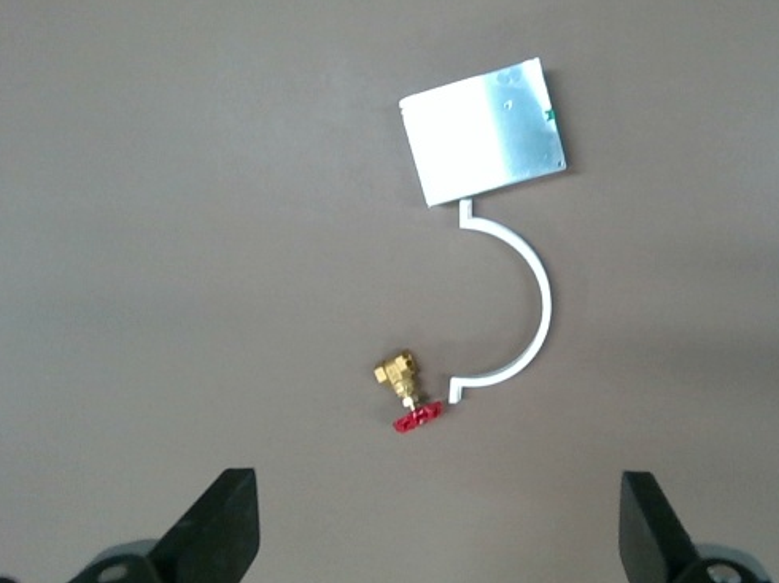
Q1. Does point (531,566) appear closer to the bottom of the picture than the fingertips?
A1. Yes.

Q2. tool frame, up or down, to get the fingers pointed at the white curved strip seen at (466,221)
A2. You'd move up.

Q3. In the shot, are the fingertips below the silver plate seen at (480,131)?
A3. Yes.

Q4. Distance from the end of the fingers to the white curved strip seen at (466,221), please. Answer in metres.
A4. 0.430m, roughly.

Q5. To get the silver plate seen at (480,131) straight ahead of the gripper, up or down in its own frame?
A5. Move up.

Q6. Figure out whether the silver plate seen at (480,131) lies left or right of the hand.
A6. Right, no doubt.

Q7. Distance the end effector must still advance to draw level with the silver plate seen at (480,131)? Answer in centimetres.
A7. It's 40.0cm.

